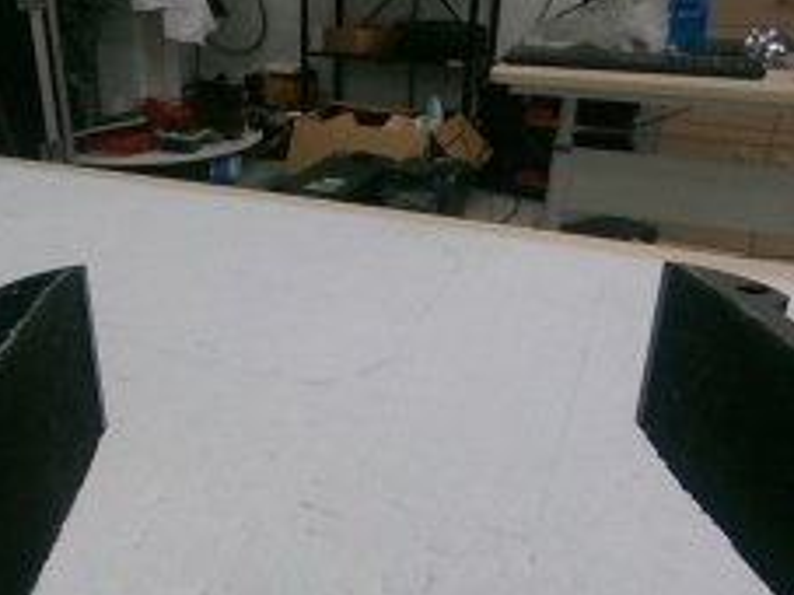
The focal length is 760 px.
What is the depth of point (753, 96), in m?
1.175
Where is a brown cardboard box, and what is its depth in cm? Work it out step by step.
Position in the image: (341, 127)
Opposite edges: (290, 140), (476, 133)
Apparent size = √((476 - 290)² + (140 - 133)²) = 186 px
True size ≈ 65.7 cm
Depth = focal length × true size / apparent size = 760 × 65.7 / 186 = 268.5 cm
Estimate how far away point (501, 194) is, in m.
2.793
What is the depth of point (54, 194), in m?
0.510
